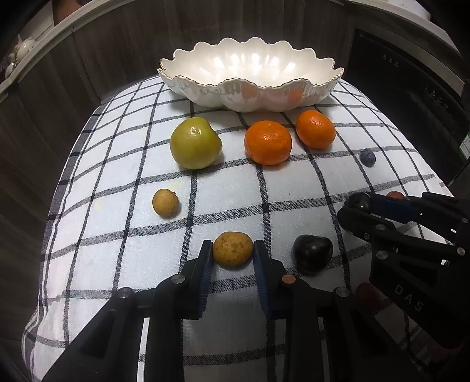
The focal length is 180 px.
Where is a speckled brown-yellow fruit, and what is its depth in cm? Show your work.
Position in the image: (232, 249)
Edge pixels: (212, 249), (252, 249)
Apparent size = 252 - 212 = 40 px
Physical size ≈ 2.5 cm
Distance from the camera = focal length × physical size / apparent size = 180 × 2.5 / 40 = 11.2 cm
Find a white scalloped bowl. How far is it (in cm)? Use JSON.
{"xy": [253, 75], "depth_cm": 28.5}
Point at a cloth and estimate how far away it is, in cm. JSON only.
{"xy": [106, 240], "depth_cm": 13.2}
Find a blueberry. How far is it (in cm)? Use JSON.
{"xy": [367, 157], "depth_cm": 15.9}
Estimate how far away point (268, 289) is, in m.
0.073
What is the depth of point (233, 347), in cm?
9.0
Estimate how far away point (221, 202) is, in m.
0.150
